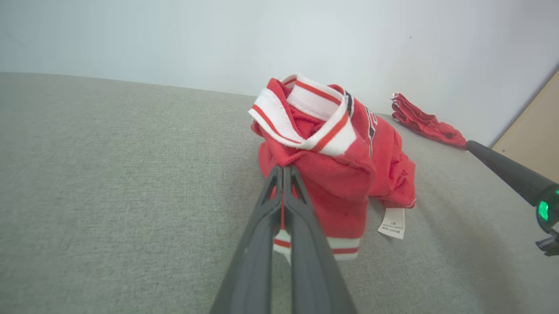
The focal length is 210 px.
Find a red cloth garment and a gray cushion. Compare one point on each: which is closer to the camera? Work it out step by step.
Red cloth garment: at (420, 121), depth: about 47.8 cm
Gray cushion: at (132, 178), depth: about 19.2 cm
Depths: 19.2 < 47.8
Answer: gray cushion
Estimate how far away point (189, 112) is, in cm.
30.2
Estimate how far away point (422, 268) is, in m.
0.207
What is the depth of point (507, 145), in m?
1.101
